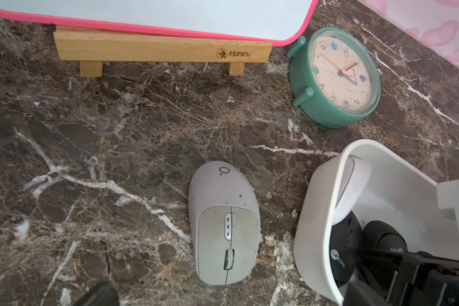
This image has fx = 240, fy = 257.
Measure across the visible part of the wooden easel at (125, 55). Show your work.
True size: about 18.0 cm
Edges: (57, 50), (244, 64)
Size in pixels = sqrt((244 - 57)^2 + (64 - 50)^2) = 188 px
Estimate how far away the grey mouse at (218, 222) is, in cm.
21.6
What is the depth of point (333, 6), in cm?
40.3
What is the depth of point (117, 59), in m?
0.20
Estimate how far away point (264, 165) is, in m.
0.28
